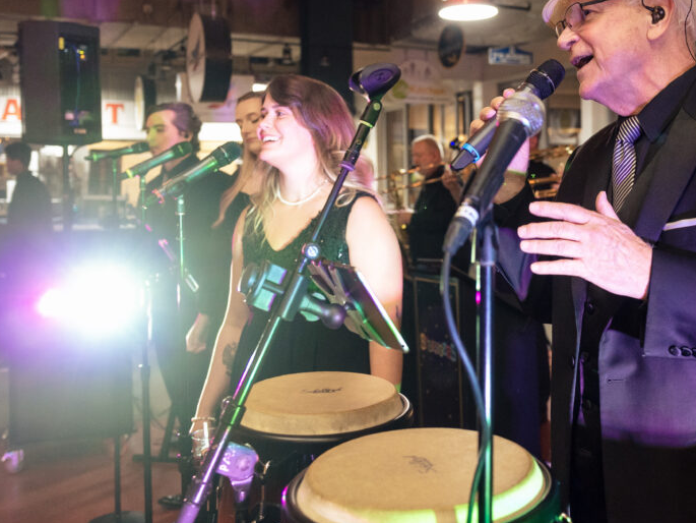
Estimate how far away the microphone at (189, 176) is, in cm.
266.2
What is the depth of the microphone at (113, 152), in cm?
350.8
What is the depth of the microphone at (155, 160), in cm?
303.7
